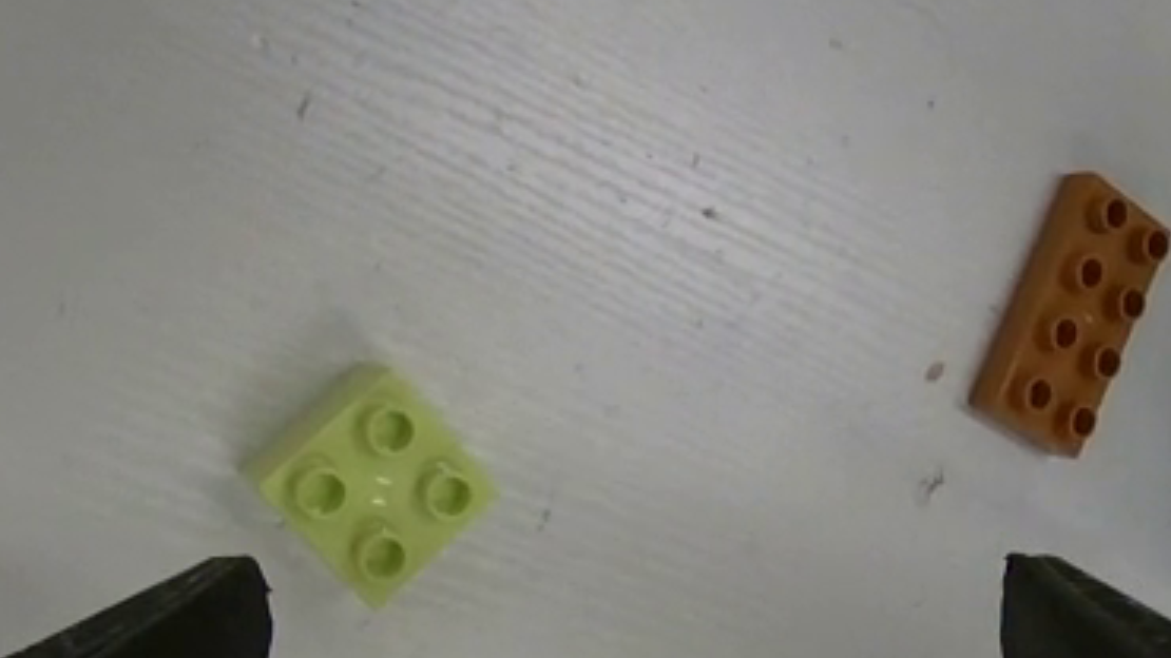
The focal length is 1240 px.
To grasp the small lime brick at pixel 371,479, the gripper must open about 3.1 centimeters.
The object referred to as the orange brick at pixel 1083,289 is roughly 6.3 centimeters long.
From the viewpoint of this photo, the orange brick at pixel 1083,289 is 29.4 centimeters away.
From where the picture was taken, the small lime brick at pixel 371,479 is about 21.8 centimeters away.
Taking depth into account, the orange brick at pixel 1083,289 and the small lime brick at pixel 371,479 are 17.4 centimeters apart.
